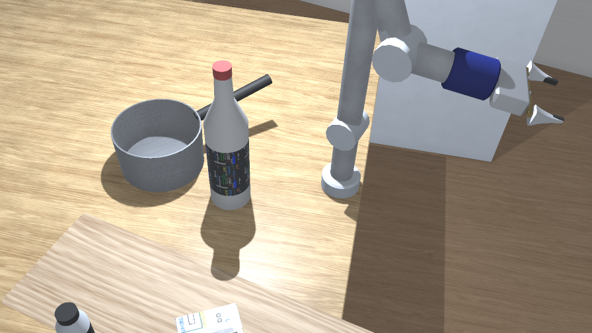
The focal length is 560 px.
What's the depth to the pot at 164,137? (Unit: m) Round it.
1.17 meters

Length of the straight line joining the bottle at 226,143 and the pot at 164,137? (Unit: m) Round it.
0.30 meters

What's the z-distance of the bottle at 226,143 from the camera? (Unit: m) Round it.
0.93 meters

